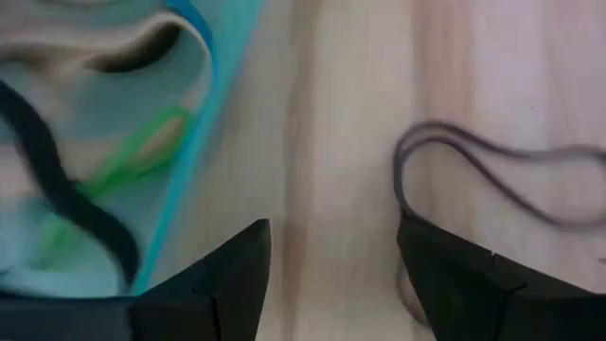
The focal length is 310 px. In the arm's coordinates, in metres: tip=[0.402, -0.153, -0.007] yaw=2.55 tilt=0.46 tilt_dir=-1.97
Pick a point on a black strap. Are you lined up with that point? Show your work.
Black strap: pixel (72, 205)
Where the gripper would land: (334, 227)
Offset right in the picture ≈ -0.102 m
Offset up in the picture ≈ 0.008 m
Picture right, in the arm's axes = (cos(yaw), sin(yaw)) = (cos(2.55), sin(2.55)) = (-0.830, 0.558)
Picture up, in the arm's axes = (-sin(yaw), cos(yaw)) = (-0.558, -0.830)
Move = offset right × picture right + offset up × picture up = -0.102 × (-0.830, 0.558) + 0.008 × (-0.558, -0.830) = (0.080, -0.064) m
Target = tip + move = (0.402, -0.153) + (0.080, -0.064) = (0.482, -0.217) m
Distance to move = √(0.080² + (-0.064)²) = 0.102 m
Lined up (within 0.02 m)? 0.102 ≥ 0.02, so no
